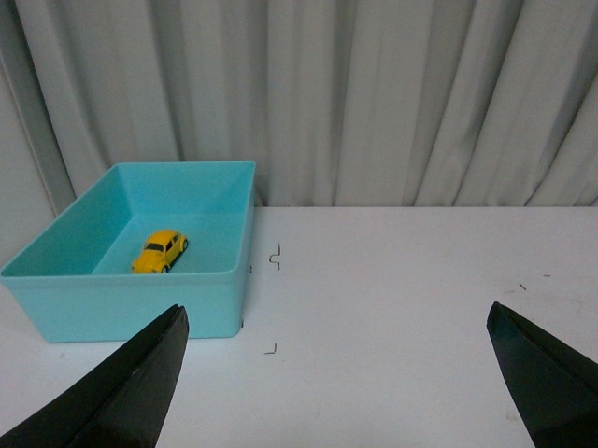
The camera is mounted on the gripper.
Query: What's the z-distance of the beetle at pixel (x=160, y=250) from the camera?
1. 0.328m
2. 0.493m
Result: 2. 0.493m
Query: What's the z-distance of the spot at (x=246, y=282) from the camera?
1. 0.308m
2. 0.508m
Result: 2. 0.508m
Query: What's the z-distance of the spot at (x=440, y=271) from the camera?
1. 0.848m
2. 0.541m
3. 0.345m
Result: 2. 0.541m
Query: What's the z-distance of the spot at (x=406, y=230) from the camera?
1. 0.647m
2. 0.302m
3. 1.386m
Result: 1. 0.647m
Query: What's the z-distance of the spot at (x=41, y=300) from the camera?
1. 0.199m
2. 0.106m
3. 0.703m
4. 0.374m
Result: 4. 0.374m
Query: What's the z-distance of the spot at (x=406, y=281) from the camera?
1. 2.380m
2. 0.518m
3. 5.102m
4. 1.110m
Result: 2. 0.518m
